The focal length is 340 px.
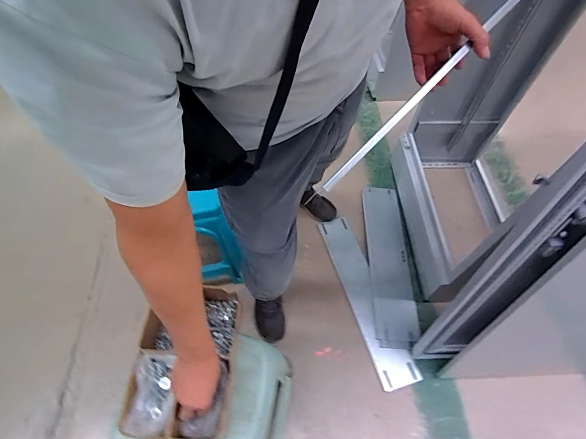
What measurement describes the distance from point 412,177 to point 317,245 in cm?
48.4

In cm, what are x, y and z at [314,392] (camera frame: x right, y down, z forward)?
(7.0, 56.2, 111.0)

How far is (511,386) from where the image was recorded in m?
1.224

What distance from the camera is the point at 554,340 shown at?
1121 millimetres

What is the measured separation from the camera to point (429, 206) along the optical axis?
4.293 ft

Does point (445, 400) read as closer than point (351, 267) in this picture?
Yes

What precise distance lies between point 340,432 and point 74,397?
839mm

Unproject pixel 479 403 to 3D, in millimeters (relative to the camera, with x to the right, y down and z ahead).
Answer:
(646, 639, 1207)

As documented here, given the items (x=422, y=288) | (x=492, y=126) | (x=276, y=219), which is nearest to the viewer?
(x=276, y=219)

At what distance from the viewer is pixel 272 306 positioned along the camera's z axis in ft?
3.855

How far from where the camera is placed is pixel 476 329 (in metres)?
0.924

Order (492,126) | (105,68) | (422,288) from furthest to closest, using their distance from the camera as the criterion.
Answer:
(492,126) → (422,288) → (105,68)

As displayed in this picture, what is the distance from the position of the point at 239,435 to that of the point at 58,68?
692mm

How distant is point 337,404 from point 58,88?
1146 mm

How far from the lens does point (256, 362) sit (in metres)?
0.737

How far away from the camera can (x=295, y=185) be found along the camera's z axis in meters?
0.638

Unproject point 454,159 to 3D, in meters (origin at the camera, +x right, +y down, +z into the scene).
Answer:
(0.760, -0.282, 1.638)

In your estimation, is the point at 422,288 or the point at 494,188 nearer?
the point at 422,288

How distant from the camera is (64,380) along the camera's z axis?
3.557ft

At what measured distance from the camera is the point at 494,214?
4.771ft

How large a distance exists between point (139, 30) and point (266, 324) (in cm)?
107.1

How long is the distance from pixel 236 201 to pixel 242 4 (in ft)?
1.401

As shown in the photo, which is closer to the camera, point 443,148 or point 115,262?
point 115,262
